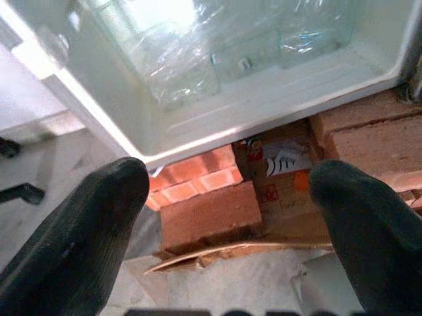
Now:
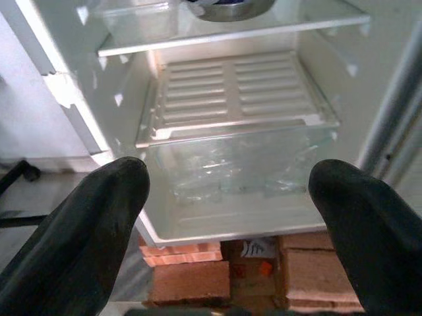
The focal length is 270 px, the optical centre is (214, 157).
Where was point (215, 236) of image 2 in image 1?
[223, 134]
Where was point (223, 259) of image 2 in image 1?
[243, 180]
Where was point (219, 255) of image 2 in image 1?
[237, 173]
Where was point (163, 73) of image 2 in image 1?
out of view
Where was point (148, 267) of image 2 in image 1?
[154, 213]
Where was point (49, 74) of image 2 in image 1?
out of view
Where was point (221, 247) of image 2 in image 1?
[239, 163]
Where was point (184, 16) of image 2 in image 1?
out of view
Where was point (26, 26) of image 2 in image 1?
out of view
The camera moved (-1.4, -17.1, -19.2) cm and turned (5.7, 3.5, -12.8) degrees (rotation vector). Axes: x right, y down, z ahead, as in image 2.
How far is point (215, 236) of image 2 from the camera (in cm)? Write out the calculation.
Same point in image 1: (223, 134)
Lens distortion: small
Without the rotation = (223, 134) rotated by (-5.7, -3.5, 12.8) degrees = (208, 161)
Disparity in y = 161 - 236 = -75 px
Pixels from centre = 161 - 157 = 4 px
Depth = (focal length × move down - pixels from centre × move ahead) / disparity = (270 × (-17.1) - 4 × (-19.2)) / (-75) = (-4617 - (-76.8)) / (-75) = -4540.2 / (-75) = 60.5 cm
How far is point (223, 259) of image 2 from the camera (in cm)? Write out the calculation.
Same point in image 1: (243, 180)
Lens distortion: small
Without the rotation = (243, 180) rotated by (-5.7, -3.5, 12.8) degrees = (218, 211)
Disparity in y = 211 - 259 = -48 px
Pixels from centre = 211 - 157 = 54 px
Depth = (focal length × move down - pixels from centre × move ahead) / disparity = (270 × (-17.1) - 54 × (-19.2)) / (-48) = (-4617 - (-1036.8)) / (-48) = -3580.2 / (-48) = 74.6 cm
